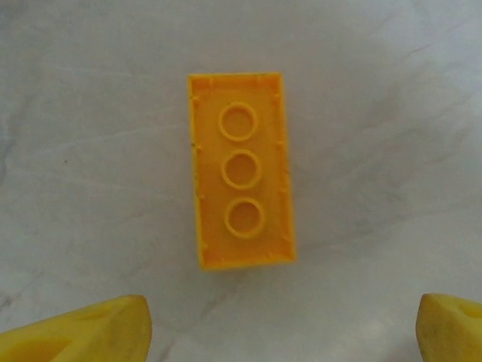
The estimated length of the orange curved lego at (244, 212) is 6.3cm.
For the orange curved lego at (244, 212), the width is 3.1cm.
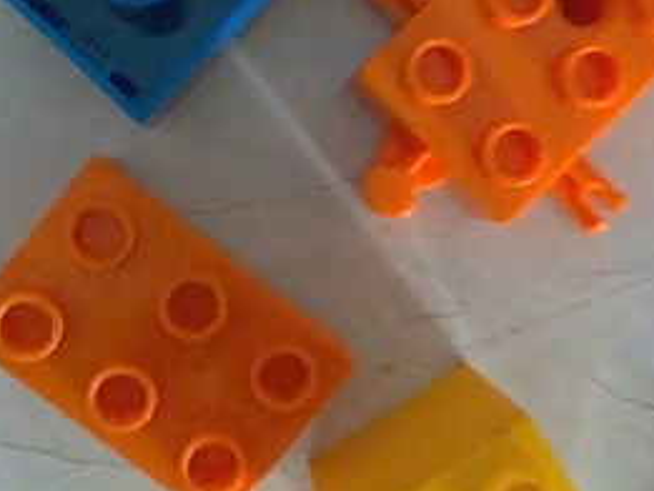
The estimated length of the orange brick at (116, 314) is 4.6cm.
For the orange brick at (116, 314), the width is 3.1cm.
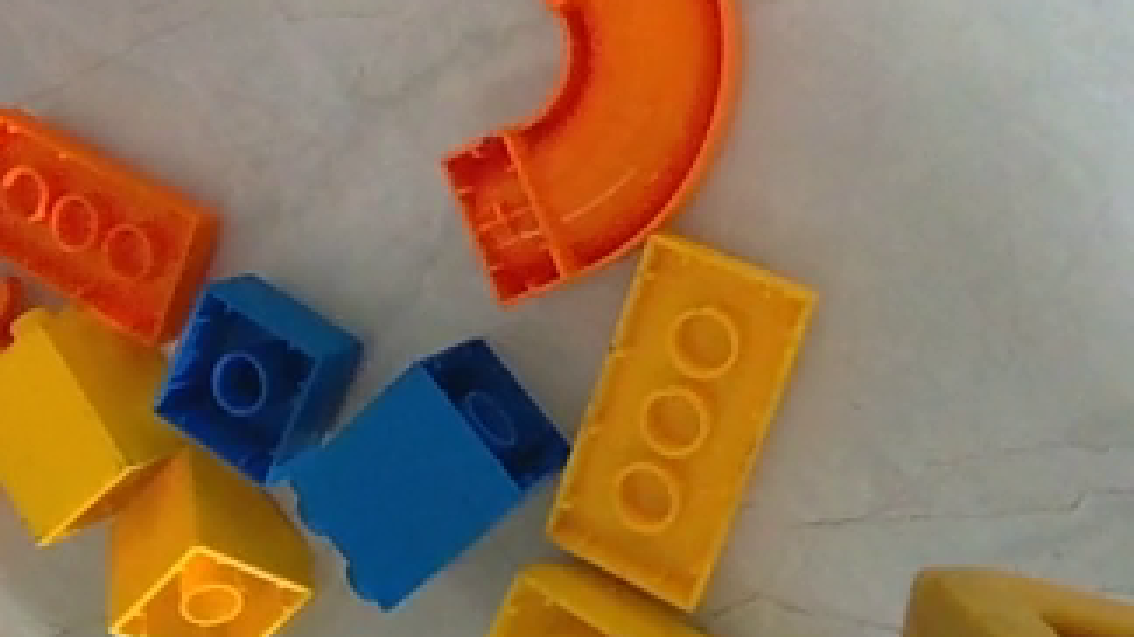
The estimated length of the blue brick at (439, 460) is 4.7cm.
For the blue brick at (439, 460), the width is 3.2cm.
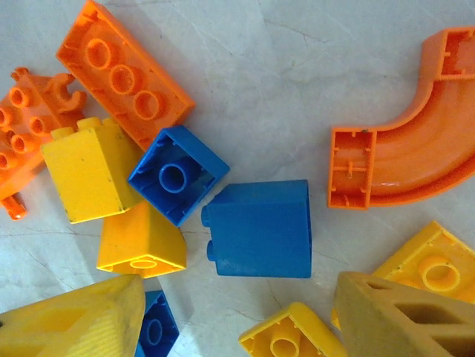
For the blue lego at (257, 221), the width is 3.9cm.
